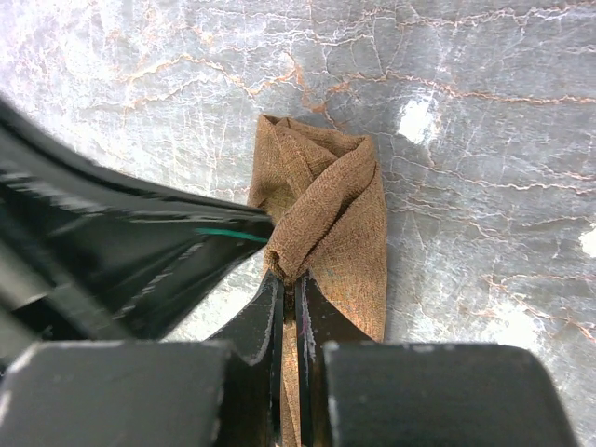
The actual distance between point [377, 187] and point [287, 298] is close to 0.069 m.
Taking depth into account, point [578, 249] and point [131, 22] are 0.323 m apart.
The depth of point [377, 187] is 0.154 m.
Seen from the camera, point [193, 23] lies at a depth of 0.243 m.
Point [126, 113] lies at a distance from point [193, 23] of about 0.108 m.
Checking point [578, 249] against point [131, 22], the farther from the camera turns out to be point [131, 22].
